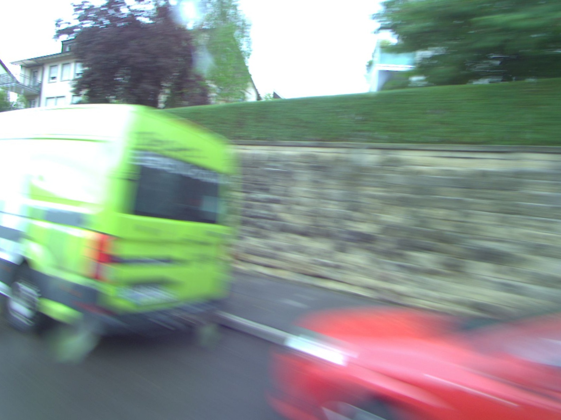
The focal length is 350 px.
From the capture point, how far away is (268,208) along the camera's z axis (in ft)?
26.6

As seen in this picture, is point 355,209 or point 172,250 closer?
point 172,250

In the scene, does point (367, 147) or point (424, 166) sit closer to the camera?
point (424, 166)

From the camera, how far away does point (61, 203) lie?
355 cm

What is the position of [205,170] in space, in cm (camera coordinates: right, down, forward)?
(-91, -46, 419)

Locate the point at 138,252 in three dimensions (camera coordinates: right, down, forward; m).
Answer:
(-1.42, 0.41, 3.41)

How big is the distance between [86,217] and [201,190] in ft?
4.26

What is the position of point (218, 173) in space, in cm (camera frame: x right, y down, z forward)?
(-78, -44, 437)

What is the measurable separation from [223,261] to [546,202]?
5.18 m

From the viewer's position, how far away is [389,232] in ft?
22.0

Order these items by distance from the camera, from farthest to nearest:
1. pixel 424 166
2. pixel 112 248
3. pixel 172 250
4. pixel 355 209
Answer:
pixel 355 209
pixel 424 166
pixel 172 250
pixel 112 248

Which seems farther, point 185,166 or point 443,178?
point 443,178

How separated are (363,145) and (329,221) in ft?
5.52

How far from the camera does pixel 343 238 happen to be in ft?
23.4

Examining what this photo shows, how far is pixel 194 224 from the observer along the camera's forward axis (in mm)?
4006

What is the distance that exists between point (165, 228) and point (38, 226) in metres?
1.34

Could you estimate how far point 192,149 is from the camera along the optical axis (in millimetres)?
3938

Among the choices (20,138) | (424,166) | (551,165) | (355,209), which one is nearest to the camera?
(20,138)

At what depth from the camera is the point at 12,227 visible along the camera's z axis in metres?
3.87

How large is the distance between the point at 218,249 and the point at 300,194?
3.67 meters

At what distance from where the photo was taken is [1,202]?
410cm

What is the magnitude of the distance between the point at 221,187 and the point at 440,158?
431 centimetres

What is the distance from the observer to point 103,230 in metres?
3.18
